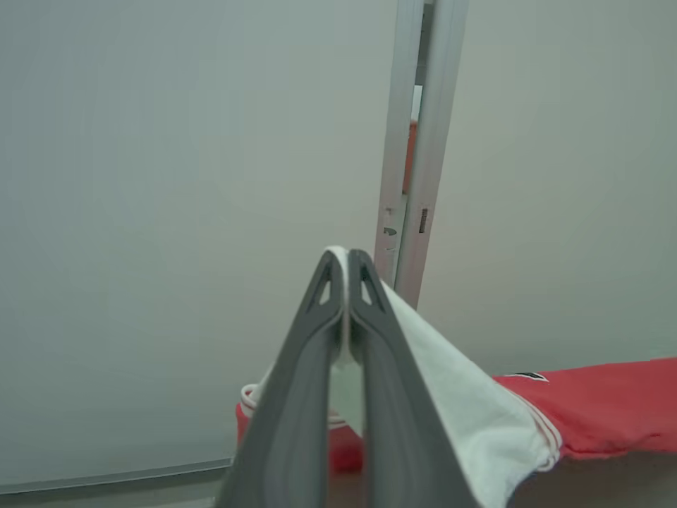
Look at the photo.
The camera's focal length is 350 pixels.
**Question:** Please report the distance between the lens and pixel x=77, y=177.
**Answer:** 13.8 inches

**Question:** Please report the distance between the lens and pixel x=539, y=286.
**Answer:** 21.4 inches

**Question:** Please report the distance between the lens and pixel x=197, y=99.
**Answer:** 13.5 inches

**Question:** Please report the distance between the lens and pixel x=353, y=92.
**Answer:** 14.6 inches

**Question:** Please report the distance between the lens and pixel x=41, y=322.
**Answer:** 16.1 inches

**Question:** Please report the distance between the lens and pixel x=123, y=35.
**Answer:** 12.0 inches

